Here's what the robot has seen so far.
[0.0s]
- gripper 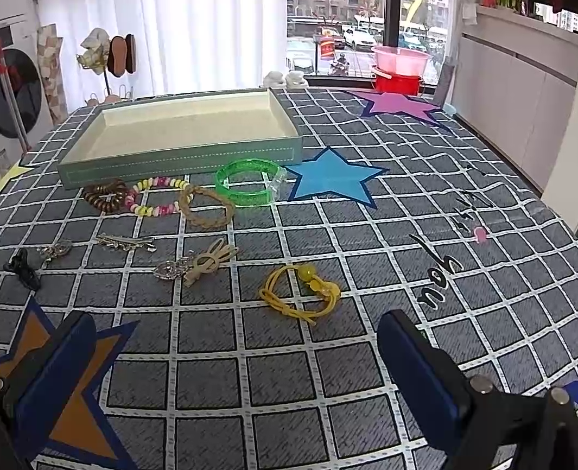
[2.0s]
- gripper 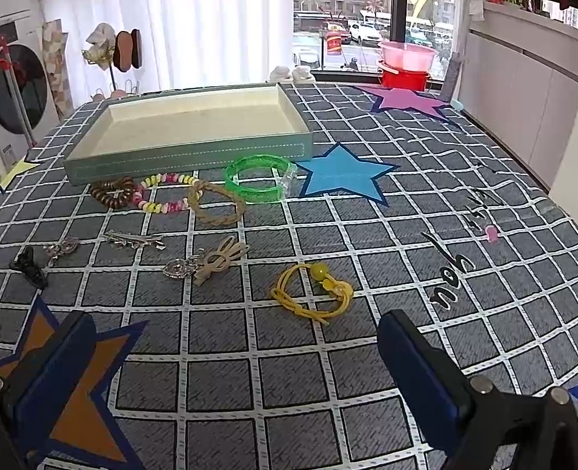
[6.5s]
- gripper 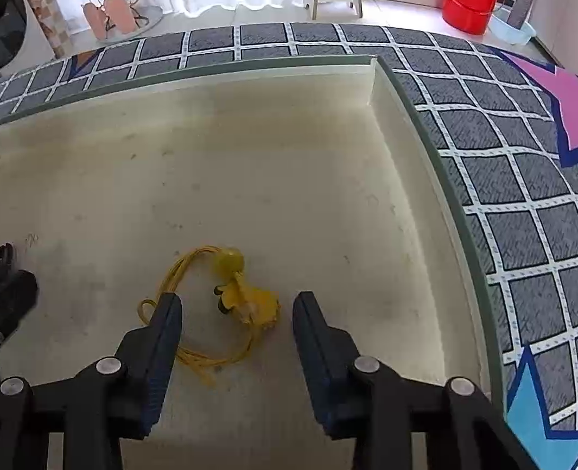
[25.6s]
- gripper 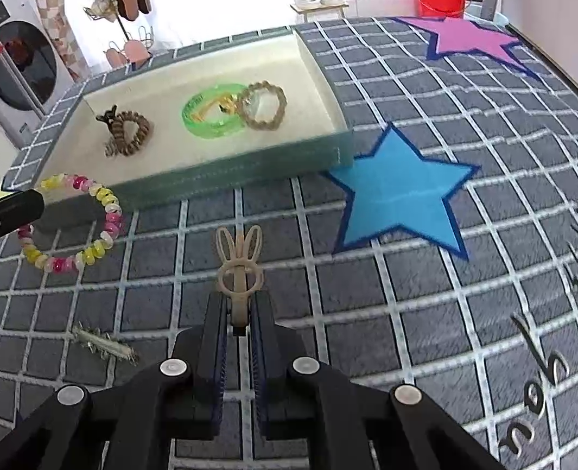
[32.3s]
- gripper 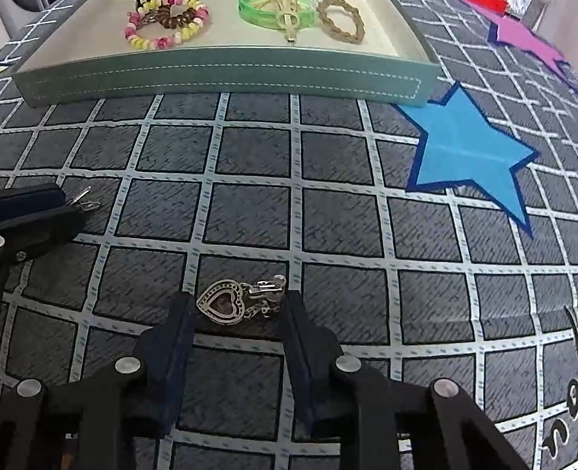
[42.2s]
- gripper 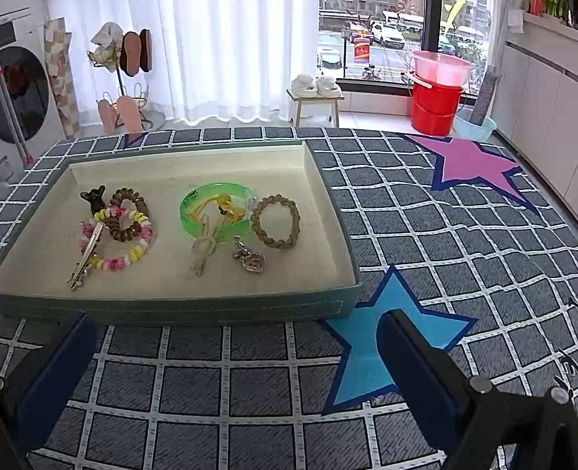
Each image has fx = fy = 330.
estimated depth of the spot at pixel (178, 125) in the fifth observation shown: 0.176 m
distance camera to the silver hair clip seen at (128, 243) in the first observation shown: 0.264 m
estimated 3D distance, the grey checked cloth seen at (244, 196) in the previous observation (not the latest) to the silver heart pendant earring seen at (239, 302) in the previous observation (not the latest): 0.052 m
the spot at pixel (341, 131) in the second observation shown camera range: 0.449 m
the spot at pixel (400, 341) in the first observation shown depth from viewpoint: 0.094 m
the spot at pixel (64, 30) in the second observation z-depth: 1.470 m
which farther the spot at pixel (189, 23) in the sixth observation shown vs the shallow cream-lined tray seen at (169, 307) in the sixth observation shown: The spot at pixel (189, 23) in the sixth observation shown
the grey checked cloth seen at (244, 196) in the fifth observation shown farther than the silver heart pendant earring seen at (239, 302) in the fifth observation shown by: 0.027 m
